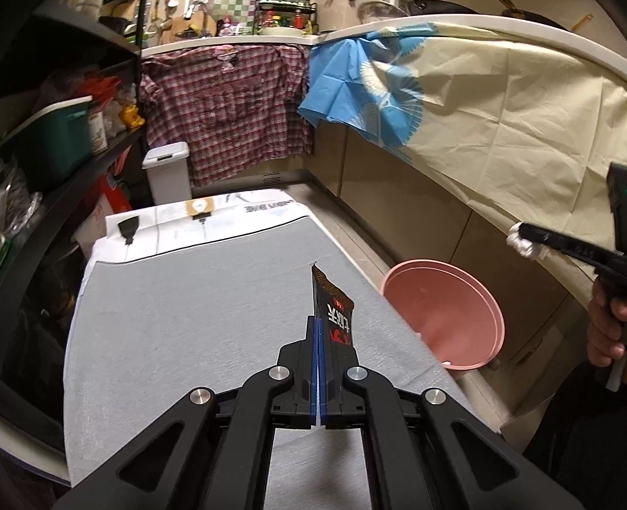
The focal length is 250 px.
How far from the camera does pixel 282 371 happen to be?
79 mm

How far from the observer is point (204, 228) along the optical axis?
447mm

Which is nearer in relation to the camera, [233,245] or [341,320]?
[341,320]

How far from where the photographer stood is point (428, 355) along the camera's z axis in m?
0.257

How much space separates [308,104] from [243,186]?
596 millimetres

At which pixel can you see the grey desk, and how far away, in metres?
(196, 321), 0.290 metres

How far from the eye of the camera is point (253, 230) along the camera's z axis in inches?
17.88

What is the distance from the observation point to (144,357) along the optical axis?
0.233 m

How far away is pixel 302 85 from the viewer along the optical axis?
979mm

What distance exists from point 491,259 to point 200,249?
1.965 ft

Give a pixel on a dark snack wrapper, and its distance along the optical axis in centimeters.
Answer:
(333,309), 14.1 centimeters

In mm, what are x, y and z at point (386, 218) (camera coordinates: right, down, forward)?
(242, -123, 810)

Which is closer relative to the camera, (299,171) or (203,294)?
(203,294)

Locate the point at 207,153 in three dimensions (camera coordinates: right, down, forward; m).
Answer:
(-0.490, -0.470, 1.030)

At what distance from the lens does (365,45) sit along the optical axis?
0.609 metres

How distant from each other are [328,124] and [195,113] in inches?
23.56

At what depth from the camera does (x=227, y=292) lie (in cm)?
33.4

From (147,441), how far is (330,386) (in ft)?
0.199

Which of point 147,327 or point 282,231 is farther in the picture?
point 282,231
